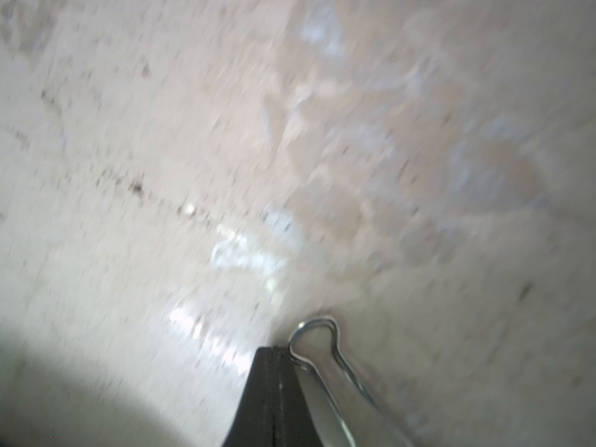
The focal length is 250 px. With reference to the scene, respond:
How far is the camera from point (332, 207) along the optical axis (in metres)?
0.09

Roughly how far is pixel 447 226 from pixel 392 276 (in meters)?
0.02

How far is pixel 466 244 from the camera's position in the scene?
3.41 inches

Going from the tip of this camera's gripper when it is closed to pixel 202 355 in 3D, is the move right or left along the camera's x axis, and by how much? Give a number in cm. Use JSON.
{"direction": "left", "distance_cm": 3.1}

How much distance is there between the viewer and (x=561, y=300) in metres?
0.08

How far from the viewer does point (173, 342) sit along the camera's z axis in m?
0.10

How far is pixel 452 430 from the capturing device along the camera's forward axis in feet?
0.28

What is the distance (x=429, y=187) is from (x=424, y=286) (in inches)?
1.22

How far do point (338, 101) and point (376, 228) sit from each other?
4.5 centimetres

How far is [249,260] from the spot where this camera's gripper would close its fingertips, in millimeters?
38

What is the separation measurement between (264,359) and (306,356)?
0.057 feet

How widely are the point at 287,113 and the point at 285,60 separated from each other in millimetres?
19

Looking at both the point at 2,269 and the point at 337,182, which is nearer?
the point at 337,182

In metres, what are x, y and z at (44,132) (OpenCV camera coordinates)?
(-0.132, -0.044, 0.116)

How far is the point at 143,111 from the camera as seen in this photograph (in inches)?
4.20

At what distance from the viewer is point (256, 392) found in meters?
0.07

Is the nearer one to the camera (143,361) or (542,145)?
(542,145)

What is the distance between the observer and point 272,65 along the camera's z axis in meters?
0.10

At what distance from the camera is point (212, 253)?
0.10 metres

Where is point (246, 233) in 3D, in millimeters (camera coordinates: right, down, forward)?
(-21, 4, 99)

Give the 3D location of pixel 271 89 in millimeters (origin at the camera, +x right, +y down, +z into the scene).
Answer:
(-11, -49, 97)

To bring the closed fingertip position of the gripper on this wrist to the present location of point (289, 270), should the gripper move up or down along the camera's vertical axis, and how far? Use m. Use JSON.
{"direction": "up", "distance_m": 0.033}

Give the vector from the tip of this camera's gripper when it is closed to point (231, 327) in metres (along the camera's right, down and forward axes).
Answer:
(-0.017, -0.011, 0.004)

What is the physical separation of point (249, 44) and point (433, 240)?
98 mm
